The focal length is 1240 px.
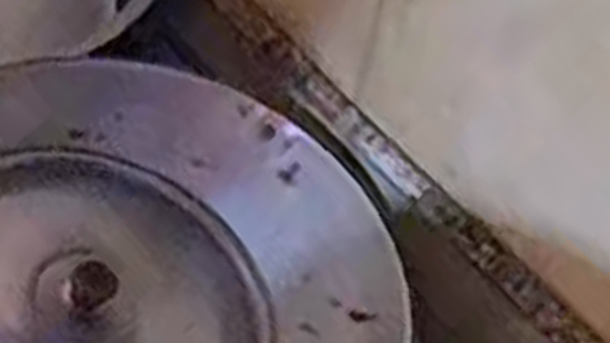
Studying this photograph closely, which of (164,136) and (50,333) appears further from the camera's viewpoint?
(164,136)

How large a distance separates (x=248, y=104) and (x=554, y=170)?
22.7 centimetres

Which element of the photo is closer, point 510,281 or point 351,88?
point 510,281

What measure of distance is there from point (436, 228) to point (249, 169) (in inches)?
5.44

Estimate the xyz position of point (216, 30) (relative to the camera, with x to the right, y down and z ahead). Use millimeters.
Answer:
(-69, -109, 969)

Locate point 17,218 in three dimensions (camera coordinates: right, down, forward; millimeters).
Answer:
(-200, 32, 847)

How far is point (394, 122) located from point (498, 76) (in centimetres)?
11.7

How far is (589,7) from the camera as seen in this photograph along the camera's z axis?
2.451 feet

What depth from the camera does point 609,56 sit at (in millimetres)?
742

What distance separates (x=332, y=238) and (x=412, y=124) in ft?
0.340

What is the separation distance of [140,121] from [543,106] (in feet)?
0.935

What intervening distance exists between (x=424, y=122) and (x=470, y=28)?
3.47 inches

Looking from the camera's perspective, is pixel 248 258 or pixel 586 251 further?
pixel 248 258

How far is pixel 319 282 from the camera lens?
0.856 m

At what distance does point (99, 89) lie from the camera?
0.899 metres

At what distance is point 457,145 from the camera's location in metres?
0.864

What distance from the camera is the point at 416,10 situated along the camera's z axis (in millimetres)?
874

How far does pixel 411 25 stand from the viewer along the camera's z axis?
0.882 meters

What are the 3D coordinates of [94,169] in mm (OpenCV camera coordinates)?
(-152, -2, 886)

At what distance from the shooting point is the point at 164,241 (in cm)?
88.2

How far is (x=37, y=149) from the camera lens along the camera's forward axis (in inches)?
34.79
